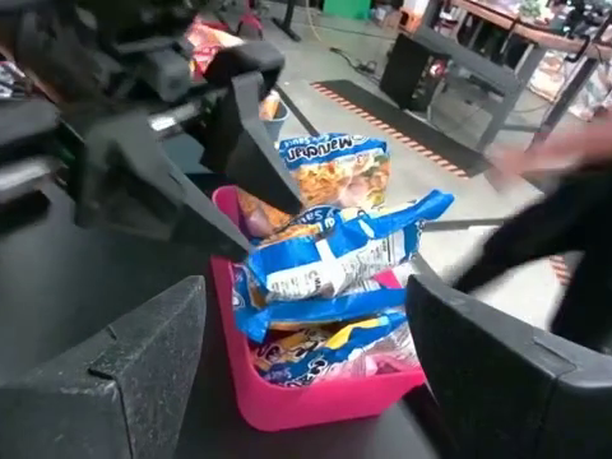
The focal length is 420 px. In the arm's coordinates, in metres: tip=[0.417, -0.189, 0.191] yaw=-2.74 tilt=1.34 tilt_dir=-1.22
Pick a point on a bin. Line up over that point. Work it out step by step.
Bin: pixel (305, 381)
Going straight down, the gripper lands: below the image
Offset right in the image: about 0.032 m
Offset up in the image: about 0.061 m
Image right, in the arm's axes = (cos(yaw), sin(yaw)) = (cos(-2.74), sin(-2.74)) = (-0.920, -0.391)
Image up, in the arm's axes = (-sin(yaw), cos(yaw)) = (0.391, -0.920)
Move = offset right * image right + offset up * image up = 0.032 * (-0.920, -0.391) + 0.061 * (0.391, -0.920) = (-0.006, -0.069) m
Target = tip + move = (0.417, -0.189) + (-0.006, -0.069) = (0.411, -0.258) m
Length of the move = sqrt((-0.006)^2 + (-0.069)^2) = 0.069 m
Lined up already (within 0.02 m)? 0.069 >= 0.02, so no
